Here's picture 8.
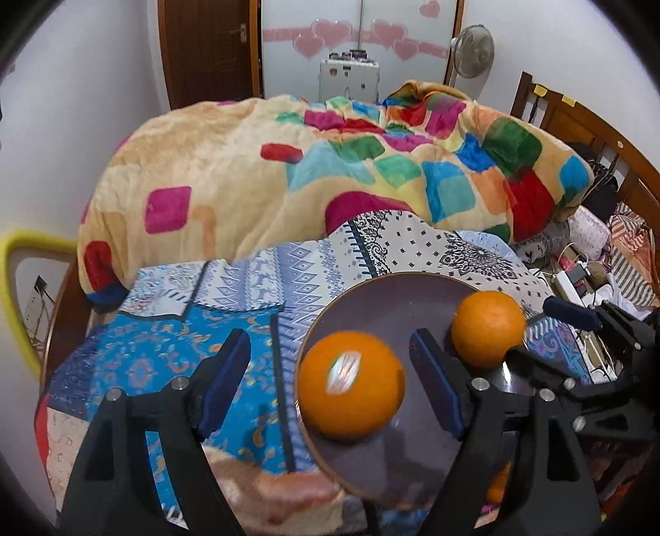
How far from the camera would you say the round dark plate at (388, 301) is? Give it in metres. It's roughly 0.214m from the lens.
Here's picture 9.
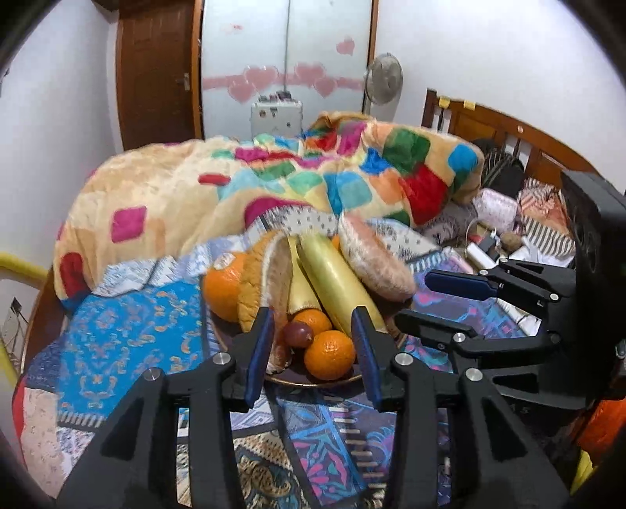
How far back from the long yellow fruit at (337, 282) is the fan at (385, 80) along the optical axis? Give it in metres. The fan at (385, 80) is farther by 1.169m.
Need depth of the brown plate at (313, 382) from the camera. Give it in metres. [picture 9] The camera is 0.151m from the brown plate at (313, 382).
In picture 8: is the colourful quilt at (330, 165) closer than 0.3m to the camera No
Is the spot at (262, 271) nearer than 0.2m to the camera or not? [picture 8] No
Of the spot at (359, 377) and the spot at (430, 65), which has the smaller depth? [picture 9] It looks like the spot at (359, 377) is nearer.
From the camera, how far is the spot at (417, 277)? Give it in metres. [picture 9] It's roughly 0.272m from the lens.
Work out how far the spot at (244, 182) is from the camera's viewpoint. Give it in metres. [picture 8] Approximately 0.373m.
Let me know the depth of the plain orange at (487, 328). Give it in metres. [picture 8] It's about 0.152m away.
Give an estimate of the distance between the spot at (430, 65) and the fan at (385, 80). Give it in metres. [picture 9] Around 0.373m, point to point.
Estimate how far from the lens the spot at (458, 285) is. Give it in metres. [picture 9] About 0.153m.
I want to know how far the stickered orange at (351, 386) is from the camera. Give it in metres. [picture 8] I'd estimate 0.118m.
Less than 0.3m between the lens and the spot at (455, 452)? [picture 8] Yes
